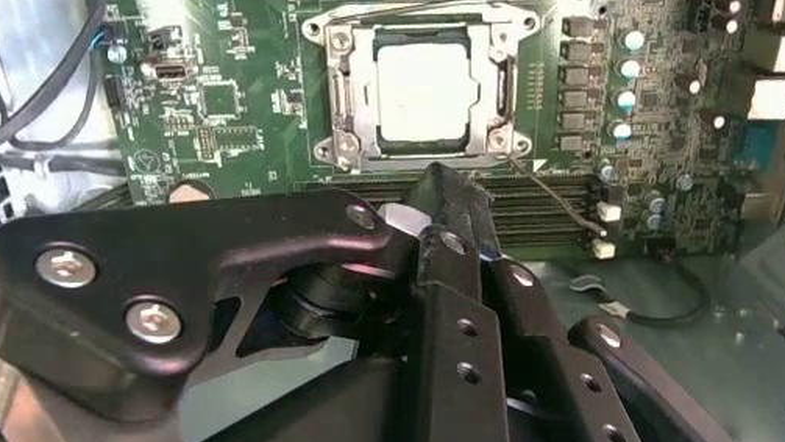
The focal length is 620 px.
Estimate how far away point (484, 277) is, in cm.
12.6
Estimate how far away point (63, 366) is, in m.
0.07
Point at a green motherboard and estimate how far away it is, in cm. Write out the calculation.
Pixel: (347, 24)
Endpoints: (106, 57), (735, 57)
Size in pixels = 735 - 106 = 629 px
Actual size ≈ 28.4 cm
Depth = focal length · actual size / size in pixels = 620 · 28.4 / 629 = 28.0 cm
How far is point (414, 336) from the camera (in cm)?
9.0
